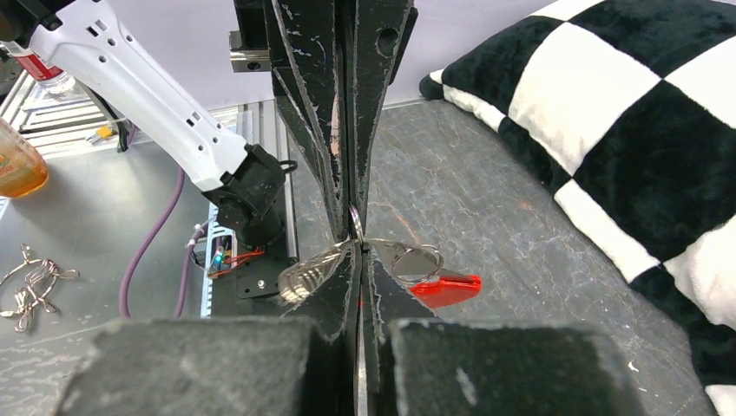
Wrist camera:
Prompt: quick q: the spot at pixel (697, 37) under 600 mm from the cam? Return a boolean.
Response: true

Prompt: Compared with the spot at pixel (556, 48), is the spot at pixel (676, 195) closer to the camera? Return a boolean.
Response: true

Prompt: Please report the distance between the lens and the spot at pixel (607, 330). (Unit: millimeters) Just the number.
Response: 431

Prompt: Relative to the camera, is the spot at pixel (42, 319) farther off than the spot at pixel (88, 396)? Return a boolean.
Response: true

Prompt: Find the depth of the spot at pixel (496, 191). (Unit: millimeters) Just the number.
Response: 561

